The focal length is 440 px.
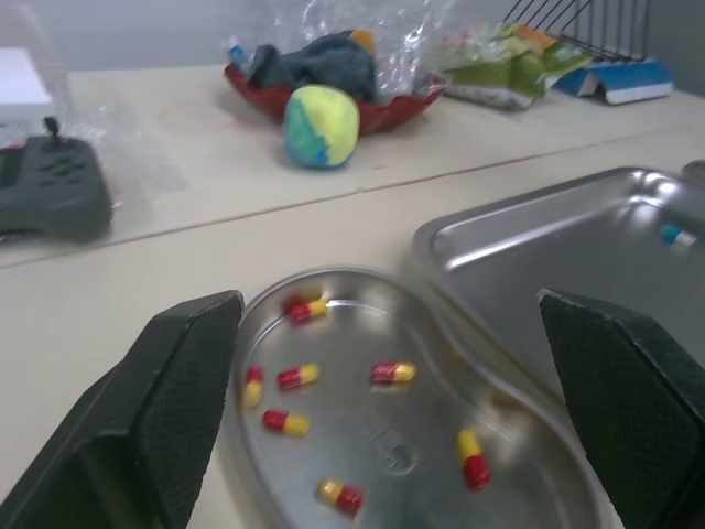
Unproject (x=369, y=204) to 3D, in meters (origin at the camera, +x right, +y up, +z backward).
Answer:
(0.012, 0.050, -0.345)

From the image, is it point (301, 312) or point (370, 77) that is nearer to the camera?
point (301, 312)

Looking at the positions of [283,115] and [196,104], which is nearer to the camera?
[283,115]

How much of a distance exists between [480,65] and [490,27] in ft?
0.181

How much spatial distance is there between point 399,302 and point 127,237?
0.184 m

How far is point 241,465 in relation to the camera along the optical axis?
0.494 feet

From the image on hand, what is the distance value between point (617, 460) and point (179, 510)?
0.072 meters

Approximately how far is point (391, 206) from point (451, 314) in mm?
134

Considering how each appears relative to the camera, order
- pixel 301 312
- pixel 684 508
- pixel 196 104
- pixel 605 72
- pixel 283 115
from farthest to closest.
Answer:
pixel 605 72 > pixel 196 104 > pixel 283 115 > pixel 301 312 > pixel 684 508

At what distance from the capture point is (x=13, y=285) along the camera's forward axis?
9.39 inches

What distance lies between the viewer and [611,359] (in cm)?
7.3

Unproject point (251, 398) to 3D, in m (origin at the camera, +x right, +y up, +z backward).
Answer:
(-0.045, -0.057, -0.190)

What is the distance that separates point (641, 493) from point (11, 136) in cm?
40.3

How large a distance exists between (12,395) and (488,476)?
7.99 inches

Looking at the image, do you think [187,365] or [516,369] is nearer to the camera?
[187,365]

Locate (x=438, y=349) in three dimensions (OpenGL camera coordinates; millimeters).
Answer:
(42, -41, -214)

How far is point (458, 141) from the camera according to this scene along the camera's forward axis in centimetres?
46.9

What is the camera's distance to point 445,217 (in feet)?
0.961

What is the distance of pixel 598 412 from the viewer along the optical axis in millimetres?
77

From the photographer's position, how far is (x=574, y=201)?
357mm

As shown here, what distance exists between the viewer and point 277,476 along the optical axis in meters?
0.169

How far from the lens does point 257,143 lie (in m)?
0.421

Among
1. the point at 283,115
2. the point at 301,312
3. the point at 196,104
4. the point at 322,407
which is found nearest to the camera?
the point at 322,407
